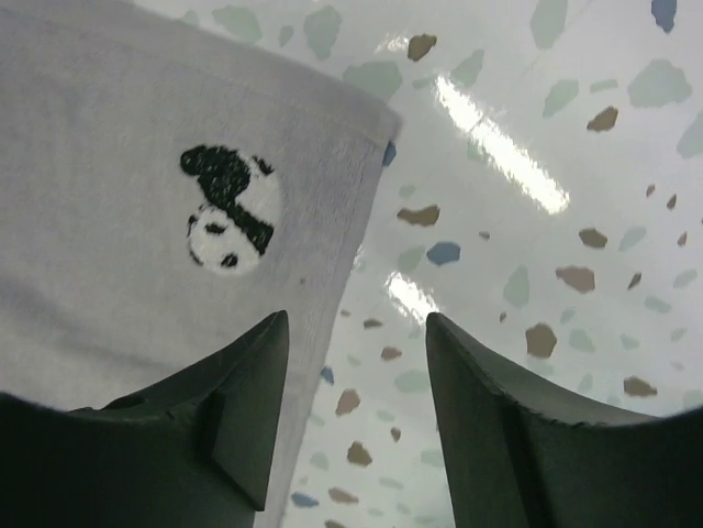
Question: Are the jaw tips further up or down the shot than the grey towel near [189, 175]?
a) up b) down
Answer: b)

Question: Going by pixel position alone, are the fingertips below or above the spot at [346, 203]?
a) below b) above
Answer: a)

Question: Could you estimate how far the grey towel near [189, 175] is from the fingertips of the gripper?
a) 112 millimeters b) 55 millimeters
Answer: a)

